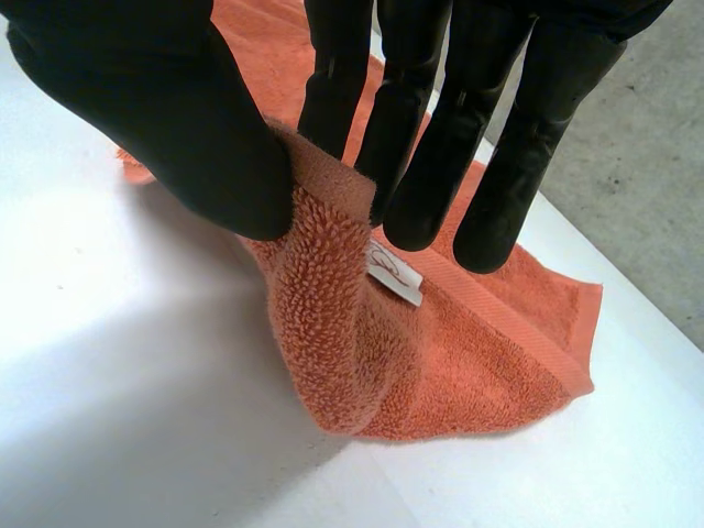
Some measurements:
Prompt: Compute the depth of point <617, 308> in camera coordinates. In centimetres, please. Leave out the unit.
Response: 49.4

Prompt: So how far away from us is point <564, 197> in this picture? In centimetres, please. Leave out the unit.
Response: 61.4

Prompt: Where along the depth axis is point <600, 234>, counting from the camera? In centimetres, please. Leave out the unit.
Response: 59.4

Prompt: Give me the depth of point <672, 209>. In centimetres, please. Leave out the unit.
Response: 53.8

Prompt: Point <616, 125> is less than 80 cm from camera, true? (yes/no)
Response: yes

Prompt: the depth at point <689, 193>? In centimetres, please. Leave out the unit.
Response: 52.5

